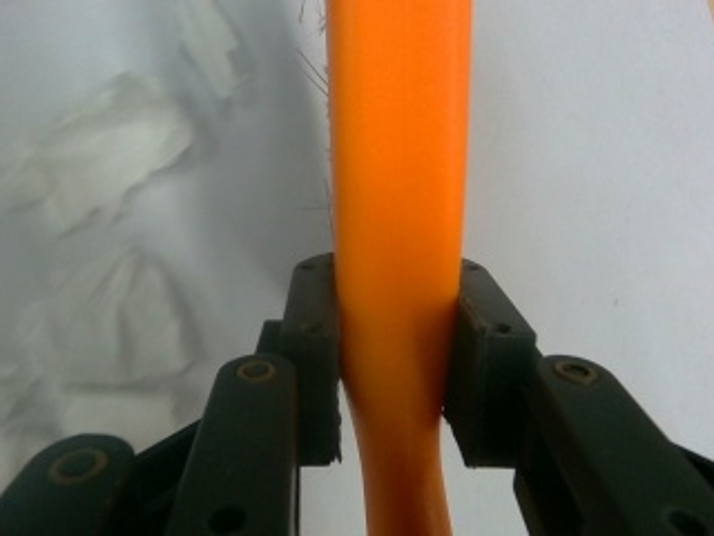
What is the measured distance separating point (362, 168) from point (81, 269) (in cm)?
11.4

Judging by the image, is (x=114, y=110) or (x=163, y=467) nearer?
(x=163, y=467)

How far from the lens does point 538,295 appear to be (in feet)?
0.649

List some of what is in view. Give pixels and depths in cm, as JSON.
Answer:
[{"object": "orange handle", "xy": [396, 224], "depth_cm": 8.0}]

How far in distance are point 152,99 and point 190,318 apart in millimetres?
73

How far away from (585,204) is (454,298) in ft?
0.475

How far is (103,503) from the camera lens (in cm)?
5.1

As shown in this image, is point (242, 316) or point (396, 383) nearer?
point (396, 383)

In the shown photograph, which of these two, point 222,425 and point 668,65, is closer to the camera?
point 222,425

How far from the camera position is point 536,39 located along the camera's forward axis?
19.8 cm

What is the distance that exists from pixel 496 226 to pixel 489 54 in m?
0.068

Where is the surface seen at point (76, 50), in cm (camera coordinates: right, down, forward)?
(-8.9, -6.9, 15.0)

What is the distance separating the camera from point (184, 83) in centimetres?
15.9

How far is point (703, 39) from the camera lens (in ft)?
0.740

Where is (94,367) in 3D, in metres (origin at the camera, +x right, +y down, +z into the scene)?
(-0.083, 0.031, 0.150)

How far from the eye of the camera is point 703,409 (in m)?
0.223

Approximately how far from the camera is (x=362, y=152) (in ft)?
0.255

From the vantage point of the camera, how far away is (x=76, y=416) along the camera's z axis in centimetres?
14.8
